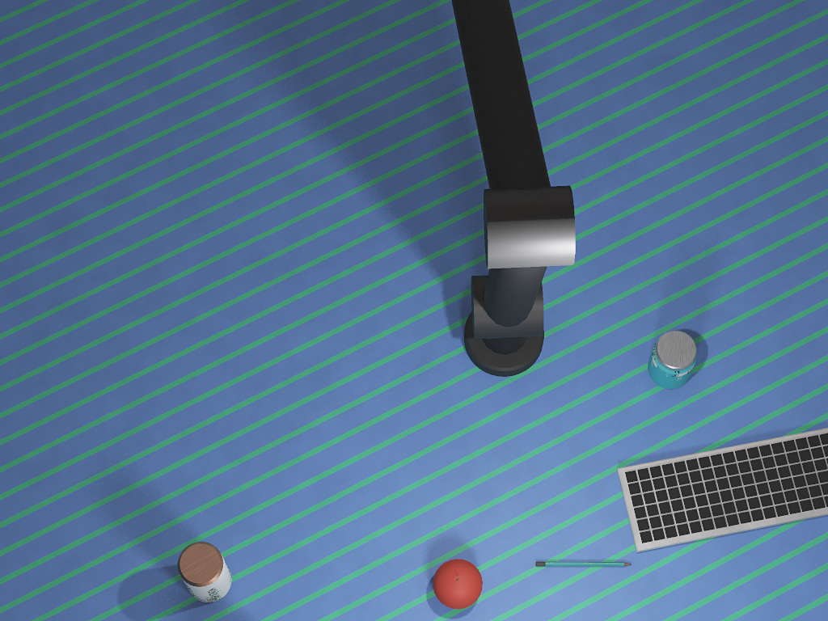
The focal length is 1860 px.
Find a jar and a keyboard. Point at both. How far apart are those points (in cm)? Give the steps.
Jar: pixel (672, 359), depth: about 279.1 cm
Keyboard: pixel (727, 490), depth: about 280.4 cm
Offset across the image: about 21.5 cm
Depth offset = 280.4 - 279.1 = 1.3 cm
Distance = sqrt(offset across the image^2 + depth offset^2) = sqrt(21.5^2 + 1.3^2) = 21.5 cm
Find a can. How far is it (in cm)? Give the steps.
Location: (204, 572)
Edges: (184, 582), (225, 561)
Span in the image = sqrt((225 - 184)^2 + (582 - 561)^2) = 46 px
True span: about 6.4 cm
Distance = focal length * true span / span in the image = 1860 * 6.4 / 46 = 258.8 cm
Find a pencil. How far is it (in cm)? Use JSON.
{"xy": [582, 563], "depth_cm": 277.8}
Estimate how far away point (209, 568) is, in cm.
266.4
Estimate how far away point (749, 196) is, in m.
2.988
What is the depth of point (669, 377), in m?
2.819
